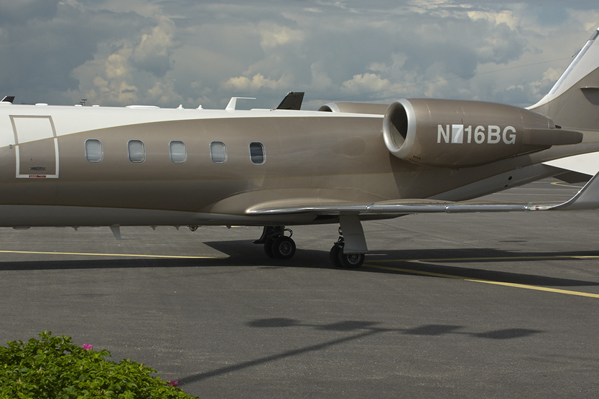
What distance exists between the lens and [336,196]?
17568mm

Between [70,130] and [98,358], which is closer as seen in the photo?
[98,358]

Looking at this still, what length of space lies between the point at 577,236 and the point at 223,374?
1897cm

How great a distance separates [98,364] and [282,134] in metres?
11.5

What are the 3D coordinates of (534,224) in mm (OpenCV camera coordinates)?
(8307, 868, 28957)

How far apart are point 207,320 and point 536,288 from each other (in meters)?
6.60

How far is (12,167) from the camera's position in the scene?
14513mm

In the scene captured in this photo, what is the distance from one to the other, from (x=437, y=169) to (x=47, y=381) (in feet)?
46.1

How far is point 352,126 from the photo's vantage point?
1805cm

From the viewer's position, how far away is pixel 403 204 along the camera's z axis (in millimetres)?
17181

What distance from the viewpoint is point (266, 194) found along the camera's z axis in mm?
16886

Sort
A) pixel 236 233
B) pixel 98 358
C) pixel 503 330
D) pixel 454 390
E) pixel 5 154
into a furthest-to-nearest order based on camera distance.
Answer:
pixel 236 233 > pixel 5 154 > pixel 503 330 > pixel 454 390 > pixel 98 358

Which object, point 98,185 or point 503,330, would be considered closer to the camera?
point 503,330

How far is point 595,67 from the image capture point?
2105 cm

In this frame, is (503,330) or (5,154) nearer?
(503,330)

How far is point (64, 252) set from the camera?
18.1 metres

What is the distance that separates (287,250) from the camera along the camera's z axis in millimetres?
17906

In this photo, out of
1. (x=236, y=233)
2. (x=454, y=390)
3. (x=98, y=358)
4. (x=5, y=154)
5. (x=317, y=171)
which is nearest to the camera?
(x=98, y=358)

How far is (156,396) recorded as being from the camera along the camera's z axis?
552 centimetres

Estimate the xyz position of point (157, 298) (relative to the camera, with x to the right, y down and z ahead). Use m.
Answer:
(-2.23, 1.55, 12.40)

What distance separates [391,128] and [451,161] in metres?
1.55

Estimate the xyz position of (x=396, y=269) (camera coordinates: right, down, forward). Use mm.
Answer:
(2009, 1462, 16894)

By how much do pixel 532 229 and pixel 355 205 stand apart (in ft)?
40.3
